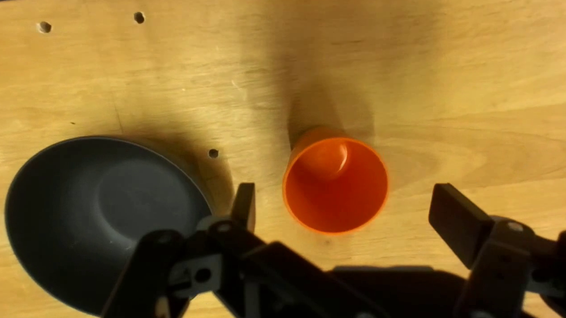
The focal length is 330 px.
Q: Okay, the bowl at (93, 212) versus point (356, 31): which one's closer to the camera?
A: point (356, 31)
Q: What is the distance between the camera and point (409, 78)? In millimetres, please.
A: 295
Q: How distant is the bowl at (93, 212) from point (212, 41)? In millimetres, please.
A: 206
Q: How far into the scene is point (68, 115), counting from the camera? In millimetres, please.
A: 305
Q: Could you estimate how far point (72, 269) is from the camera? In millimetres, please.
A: 310
